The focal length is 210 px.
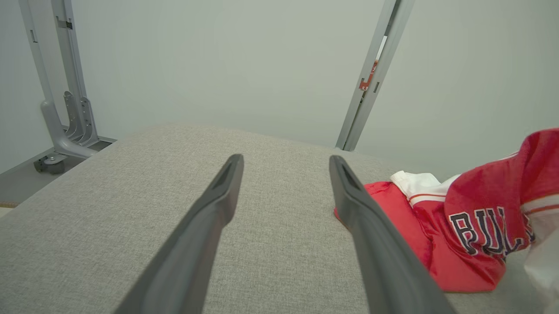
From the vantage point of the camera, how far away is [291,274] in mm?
208

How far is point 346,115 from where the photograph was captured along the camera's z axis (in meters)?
0.748

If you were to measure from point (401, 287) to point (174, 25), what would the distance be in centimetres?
81.6

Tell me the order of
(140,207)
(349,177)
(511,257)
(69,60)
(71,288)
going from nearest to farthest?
(349,177)
(71,288)
(140,207)
(511,257)
(69,60)

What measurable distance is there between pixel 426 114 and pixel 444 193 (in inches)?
20.75

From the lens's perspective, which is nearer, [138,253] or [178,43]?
[138,253]

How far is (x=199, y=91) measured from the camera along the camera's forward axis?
0.743 metres

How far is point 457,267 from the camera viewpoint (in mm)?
229

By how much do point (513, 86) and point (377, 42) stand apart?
482 mm

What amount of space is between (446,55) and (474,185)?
0.566 metres

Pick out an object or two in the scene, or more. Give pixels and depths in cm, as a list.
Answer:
- garment (471, 218): 25.8 cm

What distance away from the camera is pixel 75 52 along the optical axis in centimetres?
70.0

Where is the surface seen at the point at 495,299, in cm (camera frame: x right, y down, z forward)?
(23.9, 16.6, 21.8)

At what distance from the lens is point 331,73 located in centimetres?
68.9

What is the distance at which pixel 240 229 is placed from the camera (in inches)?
9.55

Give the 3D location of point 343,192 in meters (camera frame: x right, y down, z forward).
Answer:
(0.025, 0.017, 0.083)

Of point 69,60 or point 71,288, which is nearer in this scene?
point 71,288

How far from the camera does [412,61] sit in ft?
2.147
